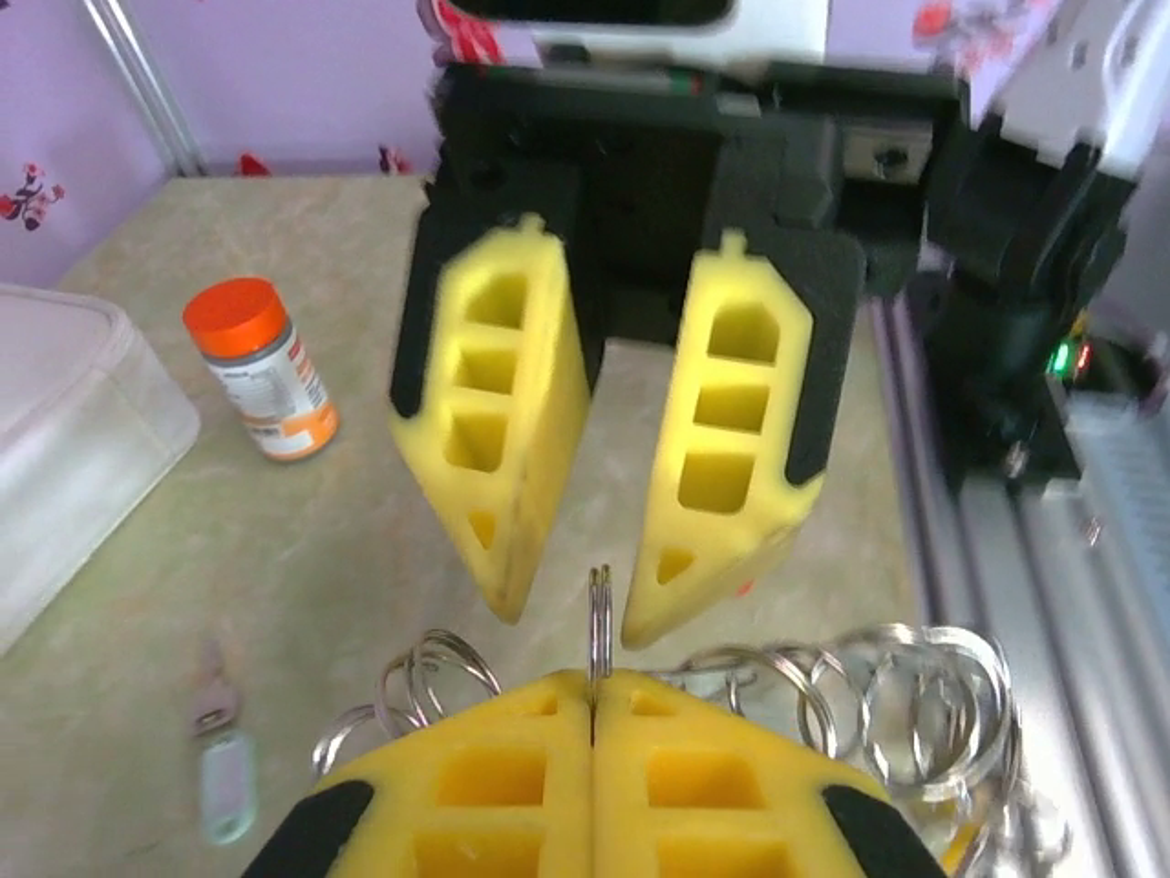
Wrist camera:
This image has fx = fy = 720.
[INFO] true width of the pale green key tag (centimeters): 2.5
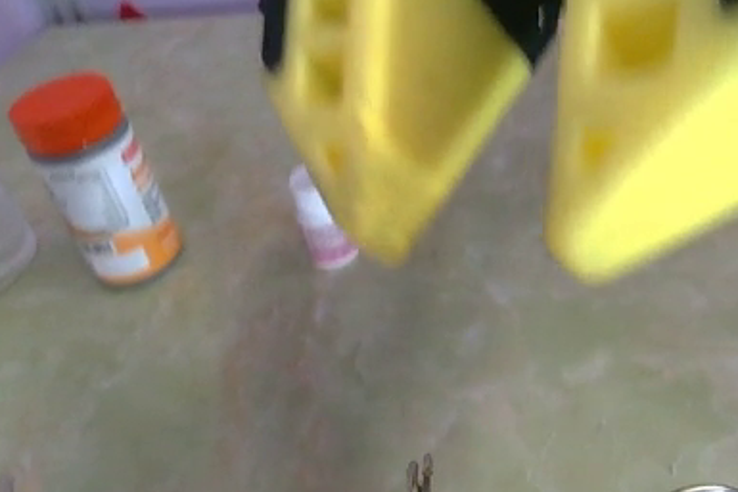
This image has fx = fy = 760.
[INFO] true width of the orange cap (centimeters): 4.9
